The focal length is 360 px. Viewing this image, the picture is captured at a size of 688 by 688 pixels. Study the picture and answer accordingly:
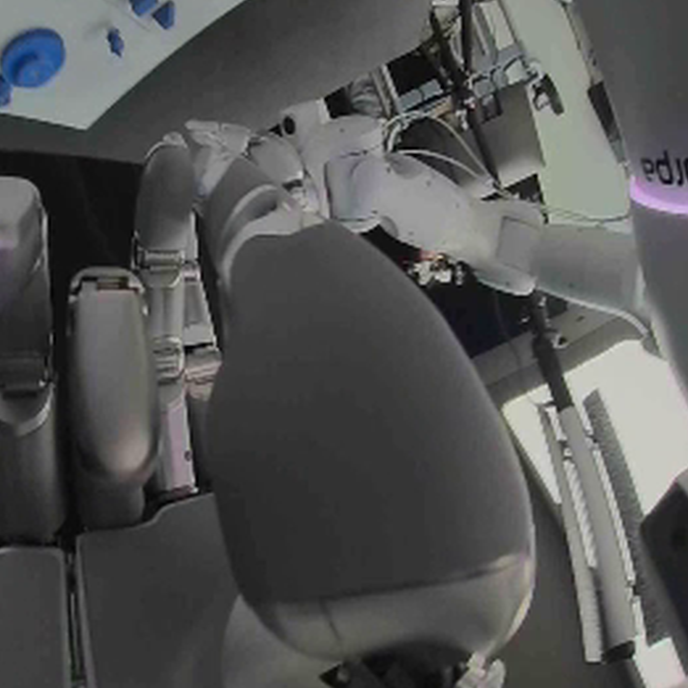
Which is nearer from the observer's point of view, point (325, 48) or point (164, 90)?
point (164, 90)

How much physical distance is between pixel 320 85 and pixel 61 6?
0.550 m

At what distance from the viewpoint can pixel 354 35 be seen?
0.504 meters

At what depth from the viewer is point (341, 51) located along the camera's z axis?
1.770ft

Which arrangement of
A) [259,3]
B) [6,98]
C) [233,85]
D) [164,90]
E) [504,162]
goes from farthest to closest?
1. [504,162]
2. [233,85]
3. [164,90]
4. [259,3]
5. [6,98]

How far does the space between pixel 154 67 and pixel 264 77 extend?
223 millimetres

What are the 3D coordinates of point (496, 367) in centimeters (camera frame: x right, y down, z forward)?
(113.7, 16.0, 257.1)

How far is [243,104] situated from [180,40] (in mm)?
262

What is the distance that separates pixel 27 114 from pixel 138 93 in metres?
0.145

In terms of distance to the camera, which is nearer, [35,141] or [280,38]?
[35,141]

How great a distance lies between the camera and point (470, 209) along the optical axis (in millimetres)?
483

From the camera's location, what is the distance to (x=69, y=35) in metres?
0.189

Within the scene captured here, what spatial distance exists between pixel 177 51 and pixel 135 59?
55mm

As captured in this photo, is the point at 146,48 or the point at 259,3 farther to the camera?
the point at 259,3

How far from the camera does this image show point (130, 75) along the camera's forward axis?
0.982 ft

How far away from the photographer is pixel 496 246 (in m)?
0.500

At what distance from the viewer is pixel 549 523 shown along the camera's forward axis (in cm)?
176.1

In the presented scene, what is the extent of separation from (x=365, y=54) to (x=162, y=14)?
1.535 ft

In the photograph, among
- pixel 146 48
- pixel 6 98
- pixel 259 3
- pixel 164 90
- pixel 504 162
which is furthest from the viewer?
pixel 504 162

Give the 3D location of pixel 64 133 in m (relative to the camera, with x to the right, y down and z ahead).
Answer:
(-0.346, -0.210, 0.315)

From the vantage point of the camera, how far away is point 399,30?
0.551 metres

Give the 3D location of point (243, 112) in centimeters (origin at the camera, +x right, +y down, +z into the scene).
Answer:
(-17.7, -34.7, 58.0)

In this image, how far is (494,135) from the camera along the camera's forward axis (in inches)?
56.14
